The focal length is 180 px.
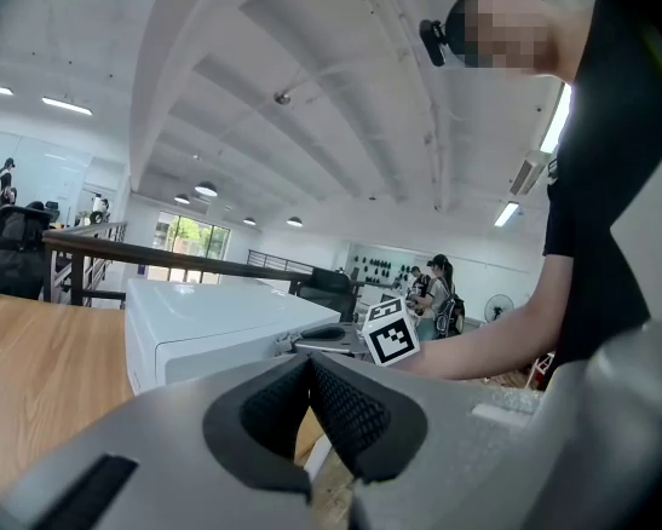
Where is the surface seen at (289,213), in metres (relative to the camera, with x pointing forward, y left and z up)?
(6.121, 1.421, 1.807)

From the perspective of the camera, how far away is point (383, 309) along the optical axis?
0.286 m

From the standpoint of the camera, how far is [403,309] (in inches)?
9.69

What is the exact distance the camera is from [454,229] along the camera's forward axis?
466.1cm

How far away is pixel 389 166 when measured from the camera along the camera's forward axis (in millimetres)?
3811

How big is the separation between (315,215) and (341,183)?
1.567 m

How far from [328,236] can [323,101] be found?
383.5cm

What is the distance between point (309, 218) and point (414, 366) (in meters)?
6.066

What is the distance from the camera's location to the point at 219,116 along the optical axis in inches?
106.15

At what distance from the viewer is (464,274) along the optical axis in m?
4.451

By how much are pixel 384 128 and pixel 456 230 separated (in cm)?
350.4

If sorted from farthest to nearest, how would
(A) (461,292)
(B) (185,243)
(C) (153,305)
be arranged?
(B) (185,243) → (A) (461,292) → (C) (153,305)

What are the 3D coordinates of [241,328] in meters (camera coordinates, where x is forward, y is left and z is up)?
(0.254, 0.137, -0.100)

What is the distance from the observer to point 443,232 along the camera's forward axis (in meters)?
4.770

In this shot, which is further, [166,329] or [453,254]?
[453,254]

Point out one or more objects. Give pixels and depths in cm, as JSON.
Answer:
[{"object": "microwave", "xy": [213, 320], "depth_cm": 24.7}]

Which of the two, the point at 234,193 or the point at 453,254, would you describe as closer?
the point at 453,254

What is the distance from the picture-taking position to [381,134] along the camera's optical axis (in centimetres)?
287.6
